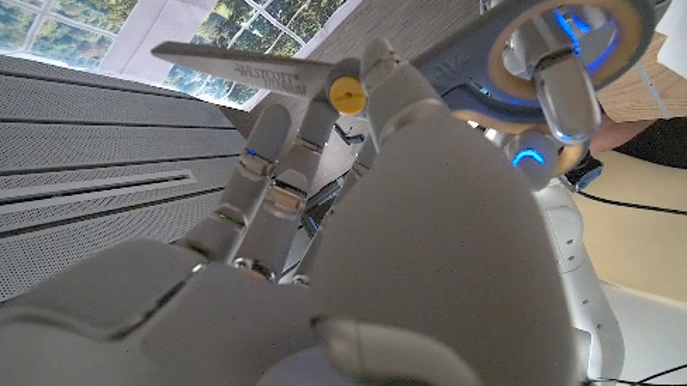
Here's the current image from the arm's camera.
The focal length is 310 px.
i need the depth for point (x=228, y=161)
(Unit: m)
2.07
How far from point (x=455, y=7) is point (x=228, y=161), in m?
1.56
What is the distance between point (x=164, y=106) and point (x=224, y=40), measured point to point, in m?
1.28
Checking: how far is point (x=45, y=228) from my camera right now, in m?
1.11
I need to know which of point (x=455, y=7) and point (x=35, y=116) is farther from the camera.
point (x=455, y=7)
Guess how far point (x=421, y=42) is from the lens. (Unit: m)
1.77
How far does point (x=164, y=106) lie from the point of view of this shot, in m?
1.86
